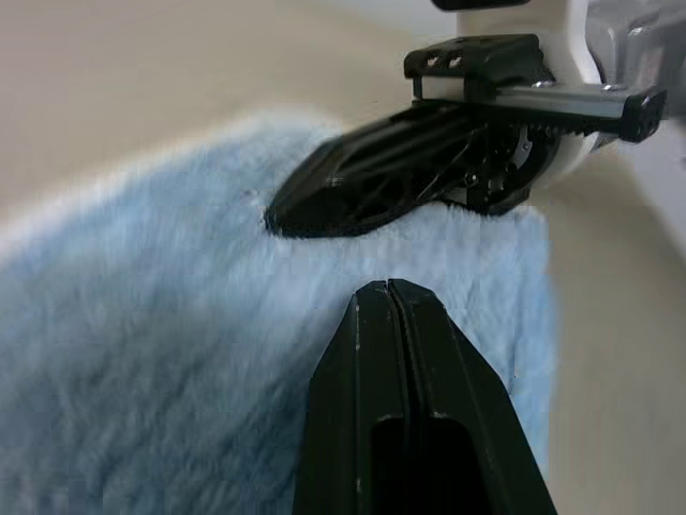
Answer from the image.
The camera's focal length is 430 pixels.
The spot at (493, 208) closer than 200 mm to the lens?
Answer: Yes.
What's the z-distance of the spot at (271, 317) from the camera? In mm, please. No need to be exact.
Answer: 94
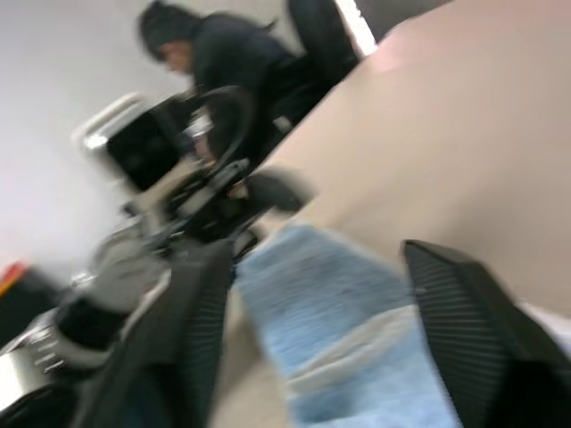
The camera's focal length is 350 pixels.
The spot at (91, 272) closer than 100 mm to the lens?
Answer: No.
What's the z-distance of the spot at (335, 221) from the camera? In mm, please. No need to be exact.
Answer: 334
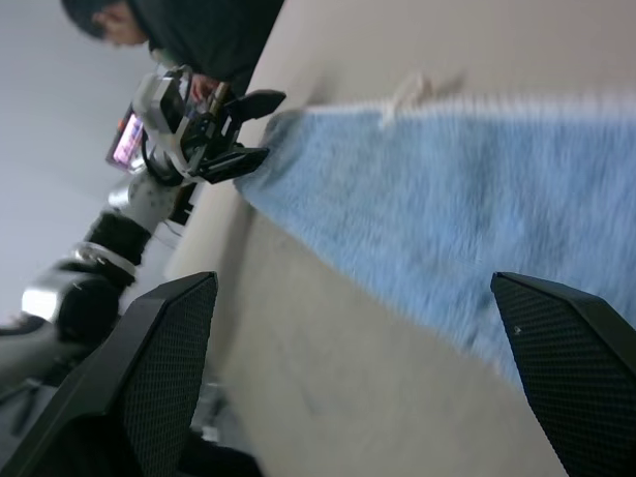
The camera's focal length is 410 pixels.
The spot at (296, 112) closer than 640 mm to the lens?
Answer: Yes.
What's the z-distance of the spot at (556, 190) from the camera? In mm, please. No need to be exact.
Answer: 148
